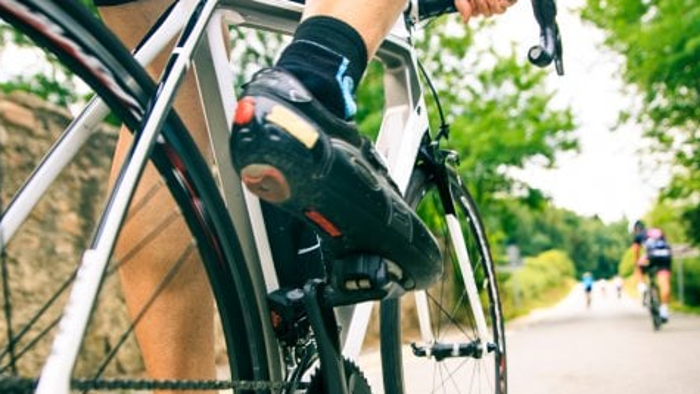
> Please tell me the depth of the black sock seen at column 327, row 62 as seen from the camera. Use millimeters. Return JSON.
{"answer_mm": 779}
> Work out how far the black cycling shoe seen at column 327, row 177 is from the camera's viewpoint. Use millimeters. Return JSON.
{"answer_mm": 730}
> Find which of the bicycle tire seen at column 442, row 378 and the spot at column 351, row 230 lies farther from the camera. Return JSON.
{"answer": "bicycle tire seen at column 442, row 378"}
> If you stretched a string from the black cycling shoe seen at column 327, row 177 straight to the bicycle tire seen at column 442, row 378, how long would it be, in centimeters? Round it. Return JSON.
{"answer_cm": 73}
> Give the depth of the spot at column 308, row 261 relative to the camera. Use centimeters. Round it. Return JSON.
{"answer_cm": 90}
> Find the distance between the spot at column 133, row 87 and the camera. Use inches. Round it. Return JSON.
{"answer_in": 28}
